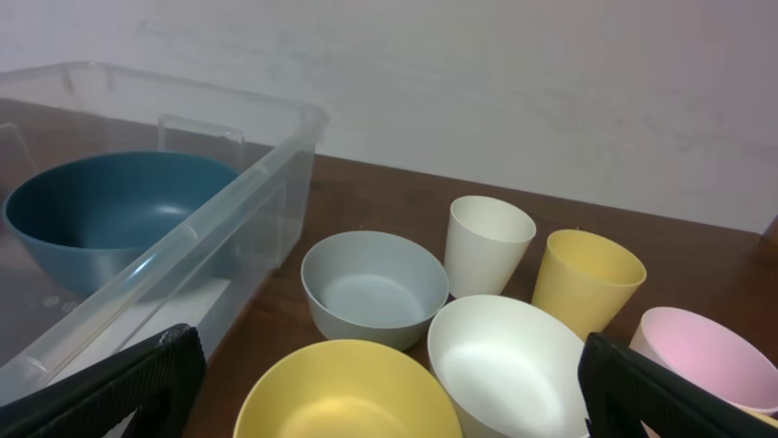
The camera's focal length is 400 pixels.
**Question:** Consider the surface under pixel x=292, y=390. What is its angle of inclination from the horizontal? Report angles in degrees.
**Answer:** 73

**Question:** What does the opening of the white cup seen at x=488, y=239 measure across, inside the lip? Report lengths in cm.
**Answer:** 7

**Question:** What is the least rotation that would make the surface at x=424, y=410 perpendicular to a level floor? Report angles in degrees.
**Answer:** 12

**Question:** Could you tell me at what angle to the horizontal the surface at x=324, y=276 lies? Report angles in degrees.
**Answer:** 70

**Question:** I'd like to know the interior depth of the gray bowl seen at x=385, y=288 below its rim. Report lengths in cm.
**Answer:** 5

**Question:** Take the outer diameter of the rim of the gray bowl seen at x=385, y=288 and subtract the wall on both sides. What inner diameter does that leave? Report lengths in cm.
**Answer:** 11

